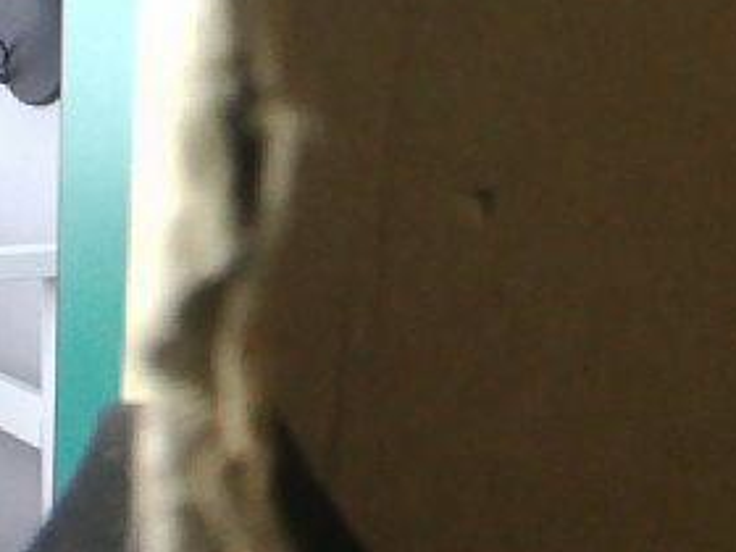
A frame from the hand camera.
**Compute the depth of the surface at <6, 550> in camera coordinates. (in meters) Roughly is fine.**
2.87 meters.

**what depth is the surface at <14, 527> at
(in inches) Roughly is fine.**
111 inches.

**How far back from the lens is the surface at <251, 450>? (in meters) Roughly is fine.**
0.10 meters.

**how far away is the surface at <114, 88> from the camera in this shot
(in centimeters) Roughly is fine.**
53 centimeters.

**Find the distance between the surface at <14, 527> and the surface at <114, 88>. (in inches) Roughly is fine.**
97 inches.

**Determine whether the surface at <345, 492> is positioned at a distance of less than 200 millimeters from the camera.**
Yes.

